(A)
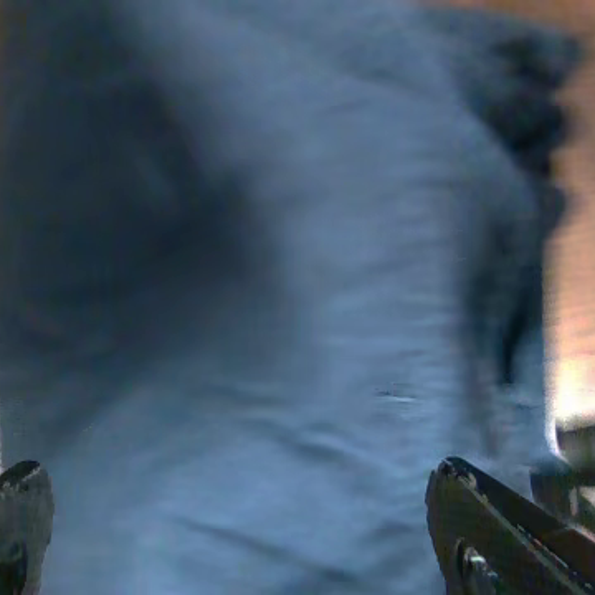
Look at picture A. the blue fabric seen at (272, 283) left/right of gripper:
Right.
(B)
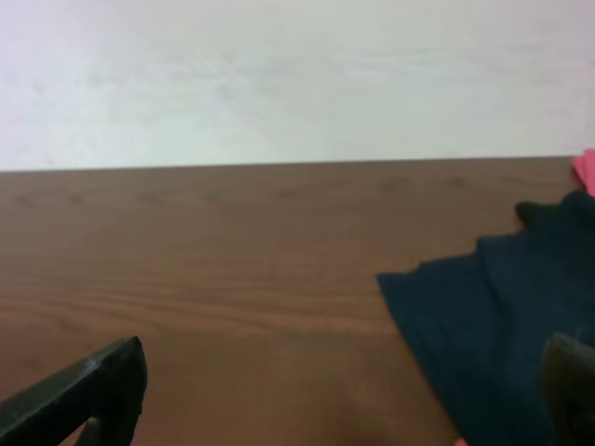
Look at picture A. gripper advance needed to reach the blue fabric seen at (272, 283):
12.3 centimetres.
